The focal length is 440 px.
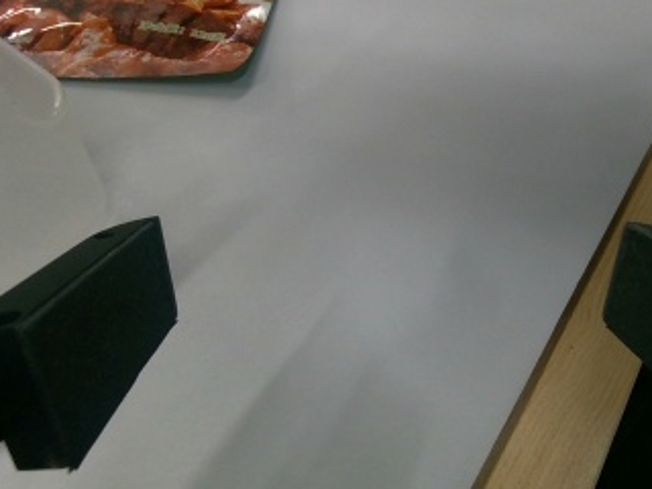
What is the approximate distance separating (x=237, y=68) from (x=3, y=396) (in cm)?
18.5

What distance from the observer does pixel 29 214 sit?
0.170 m

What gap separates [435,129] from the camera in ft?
0.667

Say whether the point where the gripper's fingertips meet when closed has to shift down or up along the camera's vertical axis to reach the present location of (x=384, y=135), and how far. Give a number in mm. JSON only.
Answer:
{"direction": "up", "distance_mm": 52}

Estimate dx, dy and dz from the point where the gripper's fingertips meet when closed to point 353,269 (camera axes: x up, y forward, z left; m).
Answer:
(-0.007, 0.051, 0.008)

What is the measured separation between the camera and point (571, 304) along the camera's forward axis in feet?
0.505

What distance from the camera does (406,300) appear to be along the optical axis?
0.154 meters

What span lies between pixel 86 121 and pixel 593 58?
262 mm

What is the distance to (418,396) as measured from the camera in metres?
0.135

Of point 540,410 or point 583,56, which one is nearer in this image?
point 540,410

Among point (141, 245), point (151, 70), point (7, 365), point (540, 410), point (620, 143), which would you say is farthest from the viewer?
point (151, 70)

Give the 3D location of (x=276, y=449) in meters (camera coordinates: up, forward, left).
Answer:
(-0.059, 0.128, 0.014)

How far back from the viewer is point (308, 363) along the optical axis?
0.466 ft

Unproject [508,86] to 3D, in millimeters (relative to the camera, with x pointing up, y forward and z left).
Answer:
(81, 220, -94)

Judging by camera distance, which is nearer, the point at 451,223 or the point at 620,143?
the point at 451,223

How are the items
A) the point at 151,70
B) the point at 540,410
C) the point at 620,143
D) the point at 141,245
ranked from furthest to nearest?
the point at 151,70, the point at 620,143, the point at 540,410, the point at 141,245

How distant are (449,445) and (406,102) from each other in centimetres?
15.5

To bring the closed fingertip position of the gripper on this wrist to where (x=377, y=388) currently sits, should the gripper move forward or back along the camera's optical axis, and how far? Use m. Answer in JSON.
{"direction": "forward", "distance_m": 0.026}

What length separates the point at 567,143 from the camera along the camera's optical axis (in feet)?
0.646

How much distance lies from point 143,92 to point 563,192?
0.199 metres

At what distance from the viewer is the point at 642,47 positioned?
0.237 metres

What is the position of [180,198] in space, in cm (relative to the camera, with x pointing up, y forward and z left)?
(1.8, 18.2, 5.8)

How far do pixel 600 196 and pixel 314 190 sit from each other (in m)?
0.121

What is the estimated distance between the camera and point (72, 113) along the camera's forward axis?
21.2cm

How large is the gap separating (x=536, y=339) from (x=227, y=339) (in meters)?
0.103

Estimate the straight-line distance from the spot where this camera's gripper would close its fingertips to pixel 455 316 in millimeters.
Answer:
53
